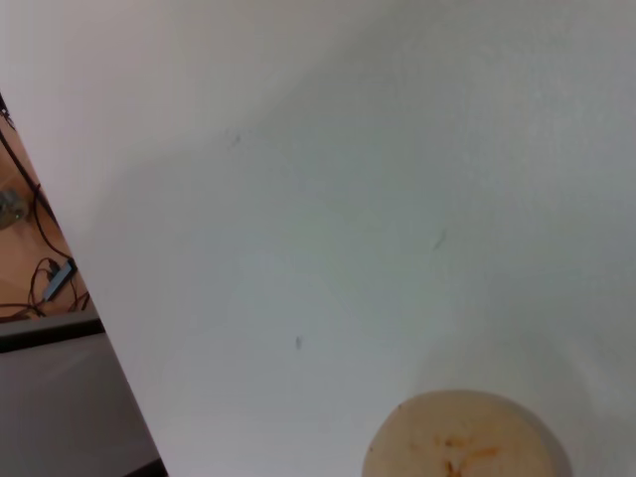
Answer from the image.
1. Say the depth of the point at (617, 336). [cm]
18.3 cm or so.
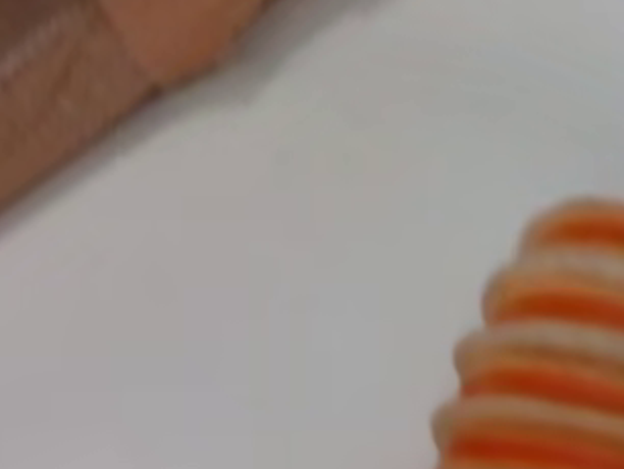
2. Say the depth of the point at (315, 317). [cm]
27.3 cm or so.
